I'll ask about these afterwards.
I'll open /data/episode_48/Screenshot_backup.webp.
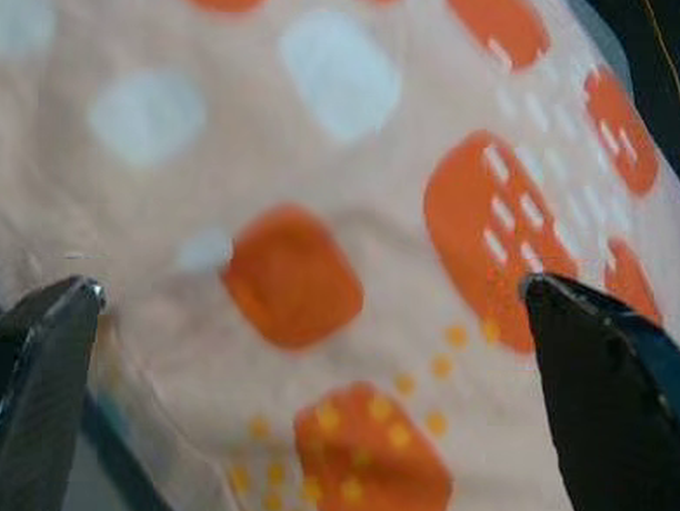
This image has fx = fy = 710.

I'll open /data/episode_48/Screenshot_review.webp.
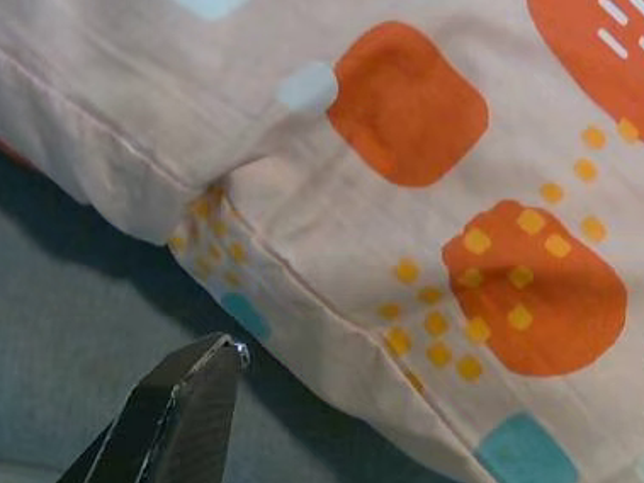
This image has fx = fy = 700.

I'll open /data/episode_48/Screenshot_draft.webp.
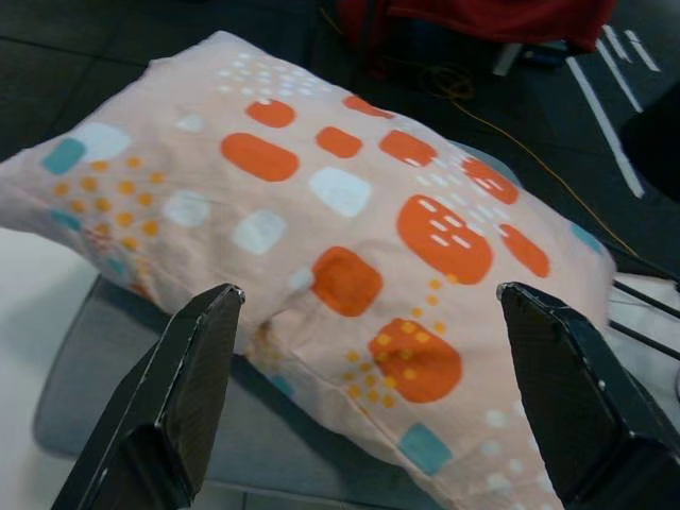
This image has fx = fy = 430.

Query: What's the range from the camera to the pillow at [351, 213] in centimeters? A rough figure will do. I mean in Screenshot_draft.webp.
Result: About 40 cm.
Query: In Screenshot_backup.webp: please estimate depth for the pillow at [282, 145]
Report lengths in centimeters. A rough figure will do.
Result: About 30 cm.
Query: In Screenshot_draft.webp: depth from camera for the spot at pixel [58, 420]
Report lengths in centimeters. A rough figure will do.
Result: About 40 cm.
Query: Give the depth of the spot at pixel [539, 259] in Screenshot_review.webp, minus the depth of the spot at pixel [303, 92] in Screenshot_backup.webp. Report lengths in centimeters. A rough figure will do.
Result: -5 cm.
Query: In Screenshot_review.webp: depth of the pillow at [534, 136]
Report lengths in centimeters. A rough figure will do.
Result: About 27 cm.
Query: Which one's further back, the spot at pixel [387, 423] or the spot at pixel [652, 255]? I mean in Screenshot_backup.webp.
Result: The spot at pixel [652, 255].
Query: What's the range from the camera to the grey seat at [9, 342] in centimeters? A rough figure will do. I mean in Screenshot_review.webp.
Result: About 34 cm.
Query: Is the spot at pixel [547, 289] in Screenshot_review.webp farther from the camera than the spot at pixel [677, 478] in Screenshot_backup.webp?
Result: Yes.
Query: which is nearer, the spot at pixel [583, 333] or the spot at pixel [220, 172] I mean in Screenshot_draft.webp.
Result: The spot at pixel [583, 333].
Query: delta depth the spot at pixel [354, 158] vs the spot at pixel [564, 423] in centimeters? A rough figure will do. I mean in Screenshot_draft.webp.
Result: About 36 cm.
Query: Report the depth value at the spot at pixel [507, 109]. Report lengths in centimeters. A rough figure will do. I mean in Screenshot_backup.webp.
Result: About 35 cm.
